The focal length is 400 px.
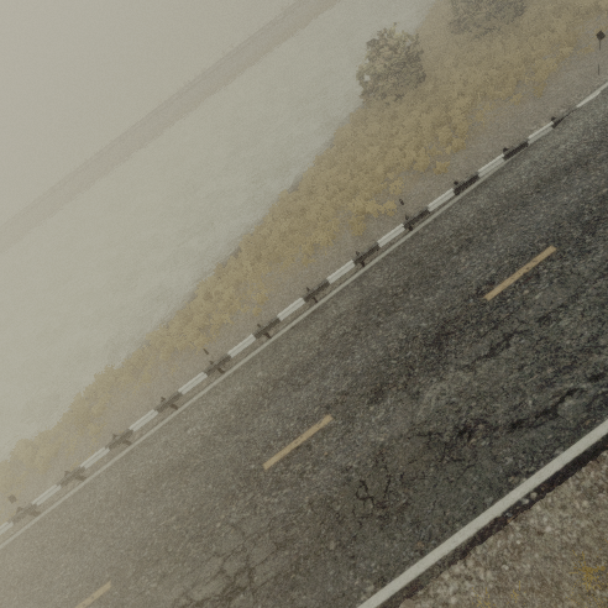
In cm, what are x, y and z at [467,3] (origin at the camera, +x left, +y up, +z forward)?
(-772, 1428, 1810)

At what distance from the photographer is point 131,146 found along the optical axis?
34.1 metres

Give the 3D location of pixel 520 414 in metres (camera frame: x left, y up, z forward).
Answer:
(-4.64, -2.33, 9.05)

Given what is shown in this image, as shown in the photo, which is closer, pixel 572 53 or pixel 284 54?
pixel 572 53

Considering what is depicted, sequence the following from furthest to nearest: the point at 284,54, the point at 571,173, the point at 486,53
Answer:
1. the point at 284,54
2. the point at 486,53
3. the point at 571,173

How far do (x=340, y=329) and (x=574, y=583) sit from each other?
7.23m

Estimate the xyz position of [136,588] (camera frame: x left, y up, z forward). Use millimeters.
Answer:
(4337, -7259, 10539)

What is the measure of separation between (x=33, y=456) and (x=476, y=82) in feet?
77.9

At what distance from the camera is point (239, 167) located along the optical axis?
23405 mm

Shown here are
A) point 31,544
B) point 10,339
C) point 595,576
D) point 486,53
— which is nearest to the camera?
point 595,576

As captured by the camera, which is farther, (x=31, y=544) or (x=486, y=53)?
(x=486, y=53)

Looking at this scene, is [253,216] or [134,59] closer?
[253,216]

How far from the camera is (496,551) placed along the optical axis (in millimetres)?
8167

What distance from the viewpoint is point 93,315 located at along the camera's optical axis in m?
21.2

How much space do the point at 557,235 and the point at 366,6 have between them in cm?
2806

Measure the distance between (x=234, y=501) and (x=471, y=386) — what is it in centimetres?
668

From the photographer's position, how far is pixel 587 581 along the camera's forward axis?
24.3 ft

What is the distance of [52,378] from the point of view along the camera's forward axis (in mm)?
19407

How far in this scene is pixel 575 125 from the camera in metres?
12.9

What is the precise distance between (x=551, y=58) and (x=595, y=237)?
9201 millimetres

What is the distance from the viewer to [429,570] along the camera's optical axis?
8.35 meters

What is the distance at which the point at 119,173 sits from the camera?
33.8 meters
